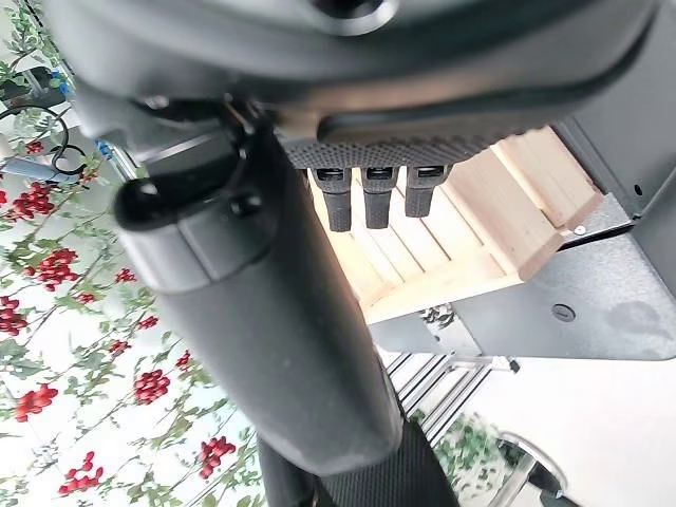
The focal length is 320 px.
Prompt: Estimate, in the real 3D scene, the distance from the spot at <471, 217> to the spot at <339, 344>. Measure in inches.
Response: 8 inches

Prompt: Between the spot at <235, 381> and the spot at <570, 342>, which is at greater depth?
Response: the spot at <570, 342>

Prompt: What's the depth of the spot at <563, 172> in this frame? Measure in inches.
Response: 11 inches

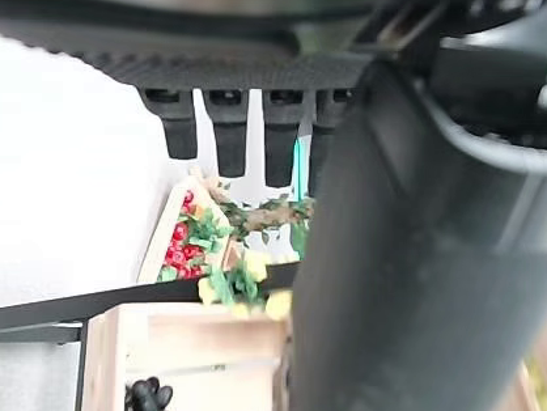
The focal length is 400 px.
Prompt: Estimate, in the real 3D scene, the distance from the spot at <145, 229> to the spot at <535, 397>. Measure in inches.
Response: 39 inches

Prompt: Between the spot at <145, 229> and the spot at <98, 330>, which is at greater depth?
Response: the spot at <145, 229>

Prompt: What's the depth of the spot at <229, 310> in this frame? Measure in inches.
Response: 15 inches

